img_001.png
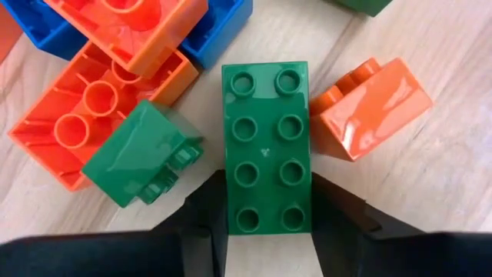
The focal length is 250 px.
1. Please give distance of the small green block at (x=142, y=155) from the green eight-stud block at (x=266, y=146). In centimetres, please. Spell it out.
Four centimetres
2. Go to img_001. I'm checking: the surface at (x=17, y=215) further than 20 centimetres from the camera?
No
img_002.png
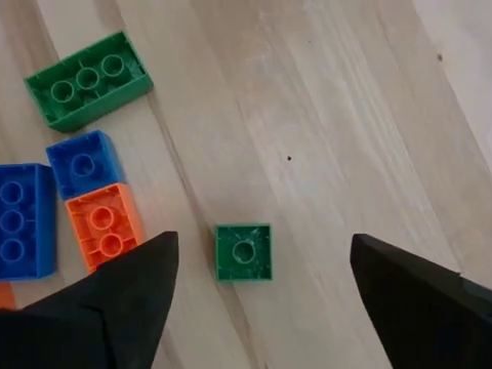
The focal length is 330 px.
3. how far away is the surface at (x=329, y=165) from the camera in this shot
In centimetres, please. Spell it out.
Twenty-two centimetres
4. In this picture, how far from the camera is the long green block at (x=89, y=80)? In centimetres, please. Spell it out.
Twenty centimetres
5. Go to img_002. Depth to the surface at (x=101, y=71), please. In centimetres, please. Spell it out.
Twenty centimetres
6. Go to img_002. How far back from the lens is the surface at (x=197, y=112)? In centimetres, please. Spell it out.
Twenty-one centimetres
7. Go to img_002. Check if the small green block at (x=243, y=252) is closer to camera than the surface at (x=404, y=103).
Yes
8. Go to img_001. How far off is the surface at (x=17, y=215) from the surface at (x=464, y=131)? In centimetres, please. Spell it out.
Twenty-one centimetres
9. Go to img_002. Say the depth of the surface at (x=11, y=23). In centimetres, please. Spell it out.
Twenty-one centimetres
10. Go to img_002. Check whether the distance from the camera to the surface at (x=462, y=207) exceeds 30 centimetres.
No
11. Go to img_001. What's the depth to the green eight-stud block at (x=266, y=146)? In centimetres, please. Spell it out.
Nine centimetres
